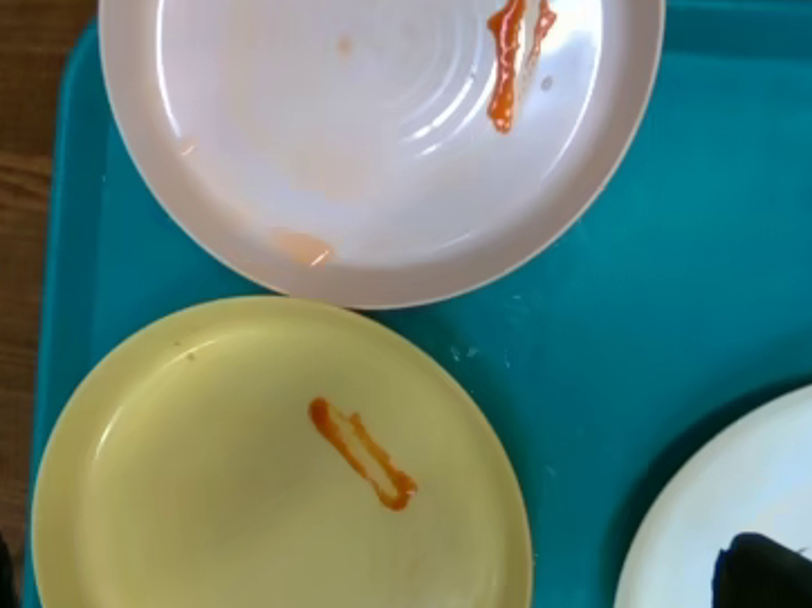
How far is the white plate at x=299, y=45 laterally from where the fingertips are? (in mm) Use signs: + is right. -23
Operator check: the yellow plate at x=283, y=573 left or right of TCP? left
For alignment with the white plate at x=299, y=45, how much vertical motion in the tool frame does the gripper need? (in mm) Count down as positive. -42
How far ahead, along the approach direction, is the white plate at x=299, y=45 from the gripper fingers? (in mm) 206
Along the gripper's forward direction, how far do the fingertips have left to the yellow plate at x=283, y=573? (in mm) 136
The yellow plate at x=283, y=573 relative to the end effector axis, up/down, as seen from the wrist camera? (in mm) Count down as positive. 142
